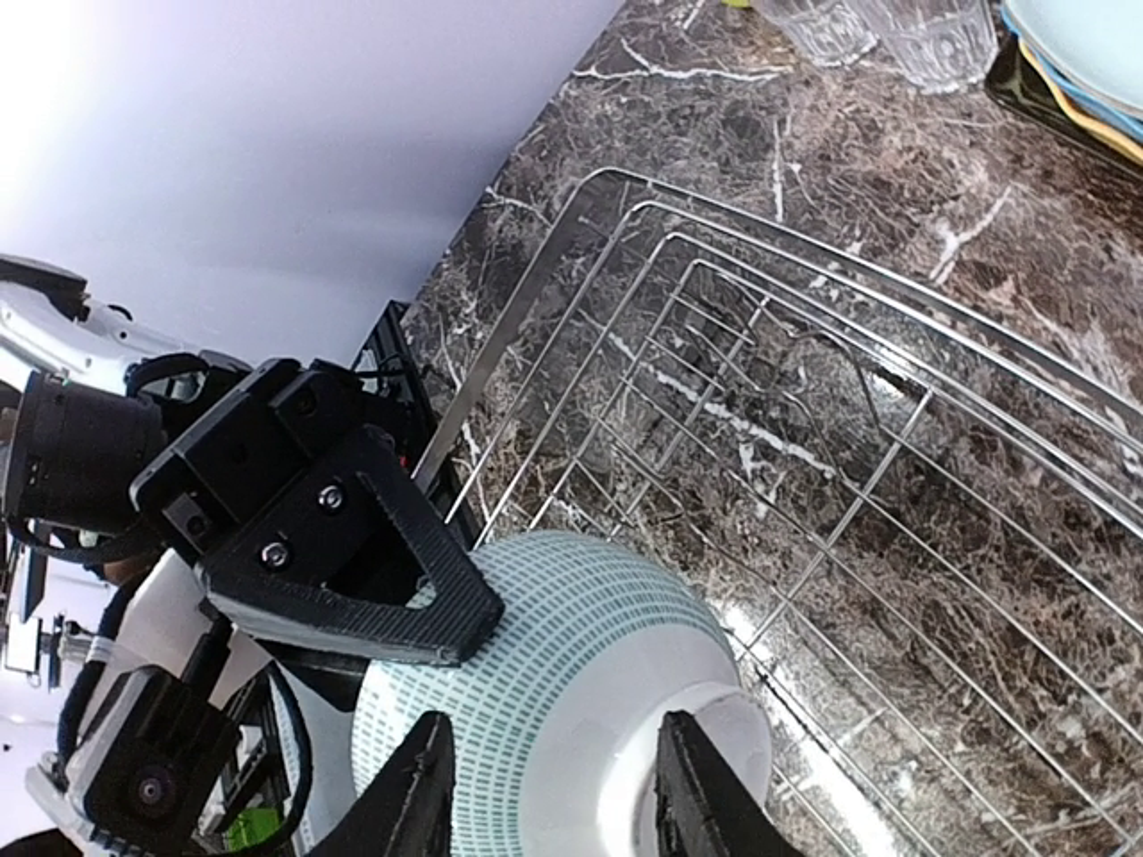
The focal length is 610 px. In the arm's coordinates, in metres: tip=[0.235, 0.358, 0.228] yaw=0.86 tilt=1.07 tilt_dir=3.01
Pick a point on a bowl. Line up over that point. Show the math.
Bowl: at (542, 706)
Where the gripper would land: (897, 668)
Gap right in the image ≈ -0.012 m
Gap up in the image ≈ 0.005 m, after correcting for the viewing angle (in raw pixels, the point is below the landing spot)
Image right, in the arm's axes = (cos(yaw), sin(yaw)) = (cos(0.86), sin(0.86)) = (0.652, 0.758)
Image up, in the arm's axes = (-sin(yaw), cos(yaw)) = (-0.758, 0.652)
Move = gap right × image right + gap up × image up = -0.012 × (0.652, 0.758) + 0.005 × (-0.758, 0.652) = (-0.012, -0.006) m
Goal = tip + move = (0.235, 0.358) + (-0.012, -0.006) = (0.223, 0.352) m
Distance to move = √((-0.012)² + (-0.006)²) = 0.013 m
Lined up to begin with (within 0.02 m)? 0.013 < 0.02, so yes
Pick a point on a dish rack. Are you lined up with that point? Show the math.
Dish rack: at (895, 491)
Where the gripper would land: (897, 668)
Gap right in the image ≈ 0.009 m
Gap up in the image ≈ 0.083 m
Image right, in the arm's axes = (cos(yaw), sin(yaw)) = (cos(0.86), sin(0.86)) = (0.652, 0.758)
Image up, in the arm's axes = (-sin(yaw), cos(yaw)) = (-0.758, 0.652)
Move = gap right × image right + gap up × image up = 0.009 × (0.652, 0.758) + 0.083 × (-0.758, 0.652) = (-0.057, 0.061) m
Goal = tip + move = (0.235, 0.358) + (-0.057, 0.061) = (0.178, 0.419) m
Distance to move = √((-0.057)² + 0.061²) = 0.083 m
Lined up (within 0.02 m)? 0.083 ≥ 0.02, so no
